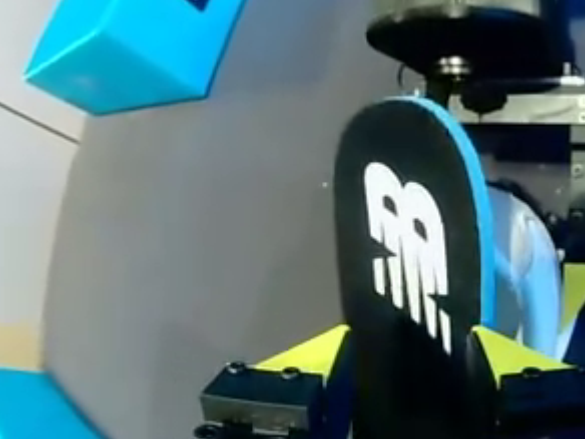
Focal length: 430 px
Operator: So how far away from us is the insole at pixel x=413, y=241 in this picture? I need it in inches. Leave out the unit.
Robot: 4.8
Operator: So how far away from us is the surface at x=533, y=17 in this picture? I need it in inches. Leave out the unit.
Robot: 4.0
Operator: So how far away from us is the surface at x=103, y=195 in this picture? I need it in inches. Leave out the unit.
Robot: 20.4
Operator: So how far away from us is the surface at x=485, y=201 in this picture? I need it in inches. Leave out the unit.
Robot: 4.0
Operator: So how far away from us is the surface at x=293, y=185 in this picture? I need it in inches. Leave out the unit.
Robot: 12.7
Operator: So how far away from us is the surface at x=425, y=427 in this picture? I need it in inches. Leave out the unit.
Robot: 4.8
